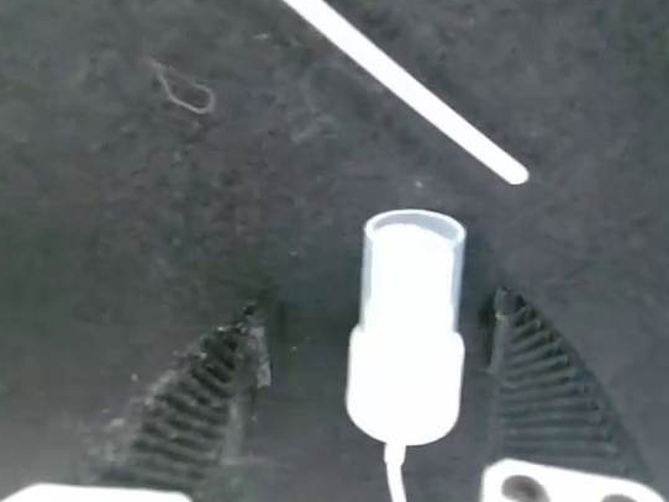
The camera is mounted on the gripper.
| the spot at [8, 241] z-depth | 11 cm |
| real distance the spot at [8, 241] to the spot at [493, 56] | 10 cm |
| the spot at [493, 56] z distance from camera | 10 cm |
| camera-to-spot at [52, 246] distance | 11 cm |
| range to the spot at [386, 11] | 9 cm |
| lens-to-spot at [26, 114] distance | 10 cm |
